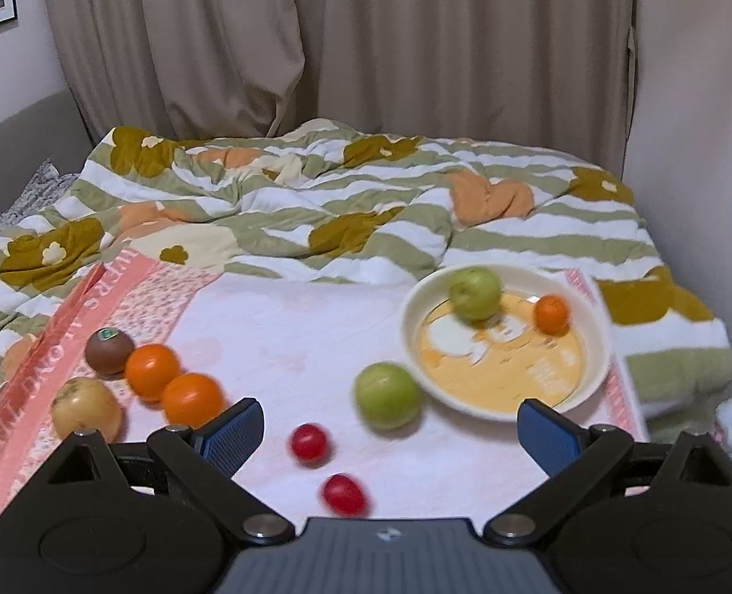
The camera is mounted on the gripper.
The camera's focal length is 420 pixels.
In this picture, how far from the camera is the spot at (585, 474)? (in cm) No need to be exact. 7 cm
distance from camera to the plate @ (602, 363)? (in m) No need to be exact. 0.33 m
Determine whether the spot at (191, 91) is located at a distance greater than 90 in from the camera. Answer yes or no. no
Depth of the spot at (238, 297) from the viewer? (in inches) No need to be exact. 19 in
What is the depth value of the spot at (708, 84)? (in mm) 656 mm
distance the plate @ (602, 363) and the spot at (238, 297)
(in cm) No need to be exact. 39 cm
